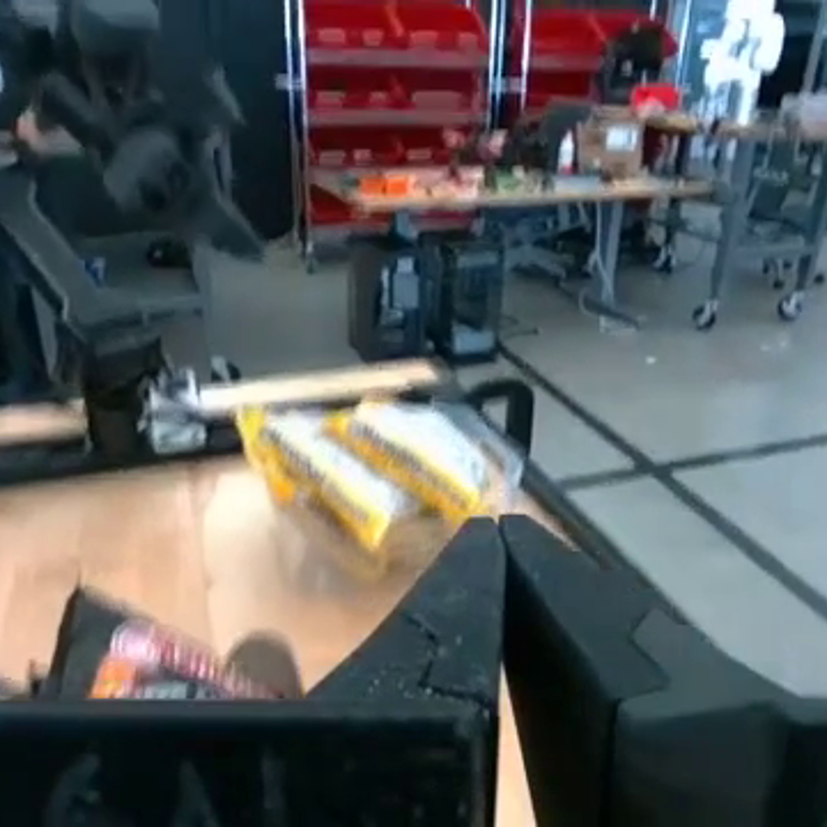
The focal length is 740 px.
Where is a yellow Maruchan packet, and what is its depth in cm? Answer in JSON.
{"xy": [403, 437], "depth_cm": 55.9}
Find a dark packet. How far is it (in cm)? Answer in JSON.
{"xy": [122, 658], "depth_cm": 32.6}
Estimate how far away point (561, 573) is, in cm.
8.3
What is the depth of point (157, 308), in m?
2.884
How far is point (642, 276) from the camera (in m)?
4.547
